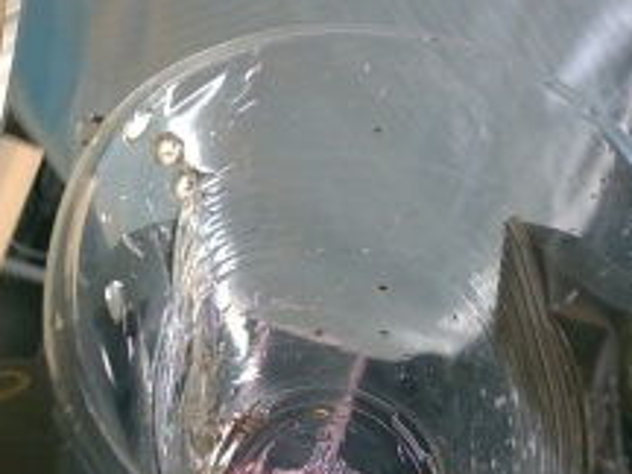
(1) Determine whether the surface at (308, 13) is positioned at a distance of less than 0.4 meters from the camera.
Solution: yep
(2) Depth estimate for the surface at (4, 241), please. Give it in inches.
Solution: 19.6 inches
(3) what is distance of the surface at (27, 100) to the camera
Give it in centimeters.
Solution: 18.5 centimeters
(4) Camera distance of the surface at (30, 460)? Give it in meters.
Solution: 0.060 meters
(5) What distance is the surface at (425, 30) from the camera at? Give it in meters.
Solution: 0.155 meters
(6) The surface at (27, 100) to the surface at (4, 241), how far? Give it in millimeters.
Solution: 356 millimeters
